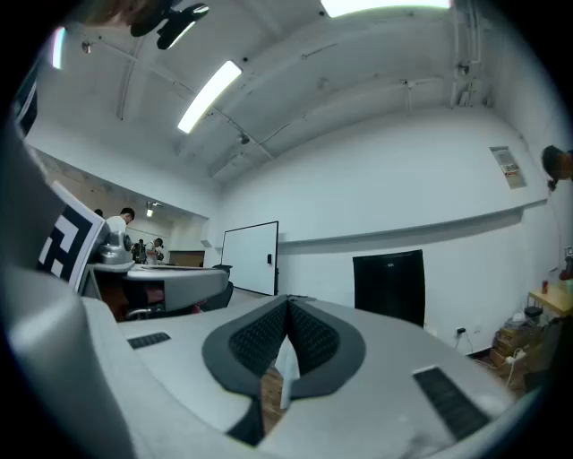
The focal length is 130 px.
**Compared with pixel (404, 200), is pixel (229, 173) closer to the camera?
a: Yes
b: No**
b

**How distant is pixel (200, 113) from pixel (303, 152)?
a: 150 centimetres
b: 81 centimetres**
a

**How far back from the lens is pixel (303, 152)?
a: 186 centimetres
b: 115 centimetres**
a

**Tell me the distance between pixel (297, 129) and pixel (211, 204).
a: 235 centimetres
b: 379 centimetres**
a

